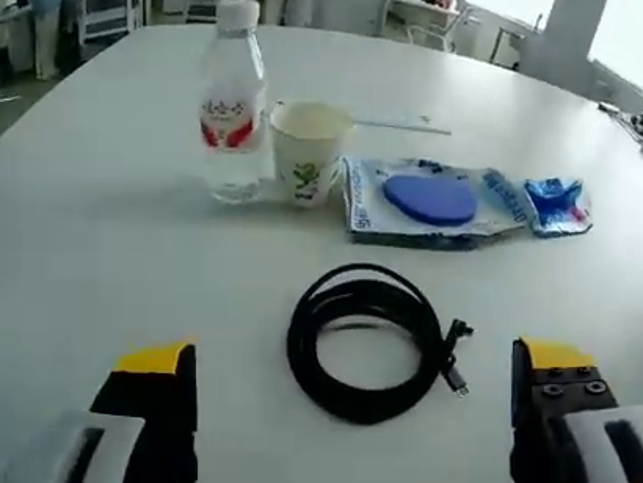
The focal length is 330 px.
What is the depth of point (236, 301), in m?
0.22
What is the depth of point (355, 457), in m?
0.15
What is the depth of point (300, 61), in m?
0.63
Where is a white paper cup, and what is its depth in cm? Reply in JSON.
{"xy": [320, 148], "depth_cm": 25.9}
